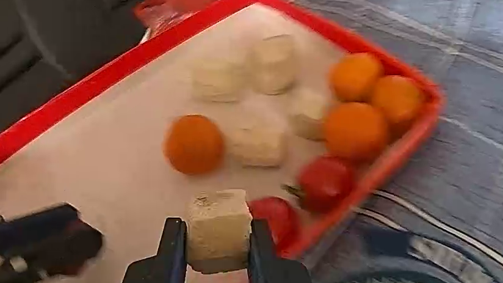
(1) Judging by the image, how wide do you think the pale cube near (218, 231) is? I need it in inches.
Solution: 0.8in.
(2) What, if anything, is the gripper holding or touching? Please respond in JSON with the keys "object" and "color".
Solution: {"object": "block", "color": "pale cream"}
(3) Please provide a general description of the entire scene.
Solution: A dark gripper holds a pale block above a shallow white tray with a red rim. The tray contains several round orange items, red tomato-like items and other pale blocks. The image is somewhat blurred, and a bluish-grey patterned surface is visible beside the tray.
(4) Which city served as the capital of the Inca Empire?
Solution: Cusco
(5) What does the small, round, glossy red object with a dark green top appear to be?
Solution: It appears to be a small tomato, possibly an imitation one.
